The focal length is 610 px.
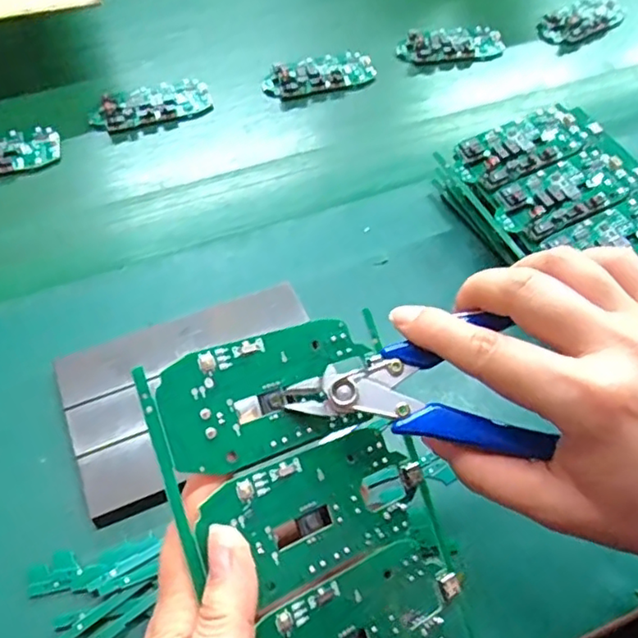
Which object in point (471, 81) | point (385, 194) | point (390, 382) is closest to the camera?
point (390, 382)

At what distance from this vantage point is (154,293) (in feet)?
1.271

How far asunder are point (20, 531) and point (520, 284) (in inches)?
10.54

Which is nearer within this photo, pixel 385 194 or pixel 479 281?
pixel 479 281

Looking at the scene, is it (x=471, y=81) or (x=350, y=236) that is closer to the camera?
(x=350, y=236)

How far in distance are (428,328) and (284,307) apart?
0.159 metres

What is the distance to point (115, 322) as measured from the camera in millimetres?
377

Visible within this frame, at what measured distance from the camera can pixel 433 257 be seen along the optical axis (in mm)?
421

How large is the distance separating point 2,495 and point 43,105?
1.117 ft

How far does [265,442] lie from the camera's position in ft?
0.756

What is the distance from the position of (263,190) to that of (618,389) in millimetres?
320

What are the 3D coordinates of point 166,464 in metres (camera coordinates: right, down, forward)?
(-0.052, 0.050, 0.208)

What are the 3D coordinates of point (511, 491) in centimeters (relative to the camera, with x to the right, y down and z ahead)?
(7.1, 6.4, 22.6)

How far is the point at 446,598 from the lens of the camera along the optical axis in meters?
0.255

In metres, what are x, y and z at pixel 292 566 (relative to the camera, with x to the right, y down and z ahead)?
(-0.010, 0.091, 0.224)

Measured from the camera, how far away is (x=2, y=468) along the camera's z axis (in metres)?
0.327

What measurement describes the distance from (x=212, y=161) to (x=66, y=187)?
0.361 ft

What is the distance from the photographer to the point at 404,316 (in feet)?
0.795

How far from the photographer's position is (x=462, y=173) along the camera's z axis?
416 millimetres

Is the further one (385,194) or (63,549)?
(385,194)

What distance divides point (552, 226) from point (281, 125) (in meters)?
0.236

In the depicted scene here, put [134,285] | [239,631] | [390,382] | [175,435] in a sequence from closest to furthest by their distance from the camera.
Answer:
1. [239,631]
2. [175,435]
3. [390,382]
4. [134,285]

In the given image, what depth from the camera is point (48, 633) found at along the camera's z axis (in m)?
0.283
